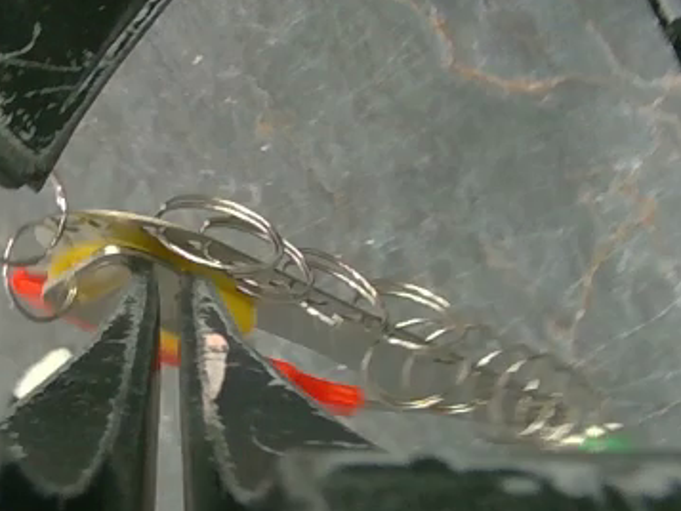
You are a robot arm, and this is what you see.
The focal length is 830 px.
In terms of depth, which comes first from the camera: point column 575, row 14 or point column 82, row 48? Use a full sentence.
Of point column 575, row 14 and point column 82, row 48, the shallower in depth is point column 82, row 48.
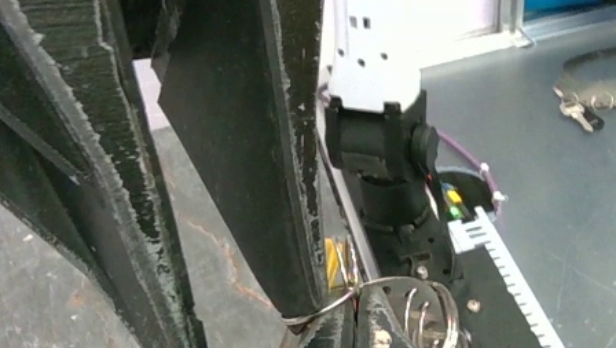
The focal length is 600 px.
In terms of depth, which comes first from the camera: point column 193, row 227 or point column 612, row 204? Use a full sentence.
Of point column 193, row 227 and point column 612, row 204, the shallower in depth is point column 612, row 204.
